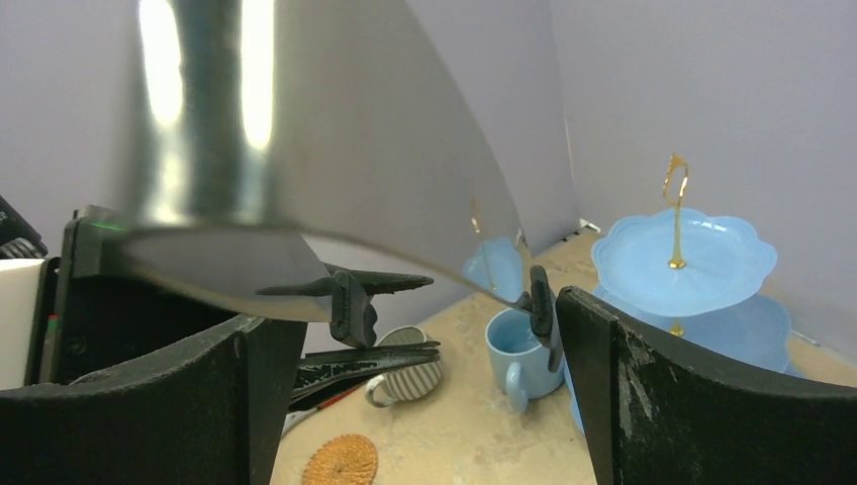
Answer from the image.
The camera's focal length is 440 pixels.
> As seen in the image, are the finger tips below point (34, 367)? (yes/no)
No
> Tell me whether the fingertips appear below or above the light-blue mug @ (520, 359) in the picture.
Above
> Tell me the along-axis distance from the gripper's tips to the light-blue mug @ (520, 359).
155 mm
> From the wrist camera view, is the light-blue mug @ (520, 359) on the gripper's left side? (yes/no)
No
